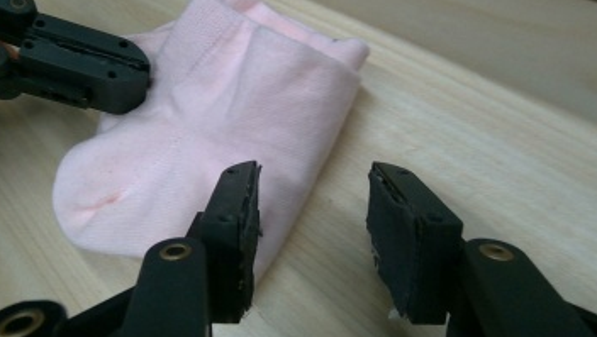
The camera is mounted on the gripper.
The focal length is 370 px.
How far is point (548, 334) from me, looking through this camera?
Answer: Around 5.0 cm
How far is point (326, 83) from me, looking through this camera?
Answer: Around 11.3 cm
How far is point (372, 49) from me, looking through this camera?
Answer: Around 14.2 cm
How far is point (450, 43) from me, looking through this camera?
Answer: Around 13.5 cm
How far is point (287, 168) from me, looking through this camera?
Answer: Around 10.9 cm
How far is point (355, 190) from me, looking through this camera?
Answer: Around 12.2 cm
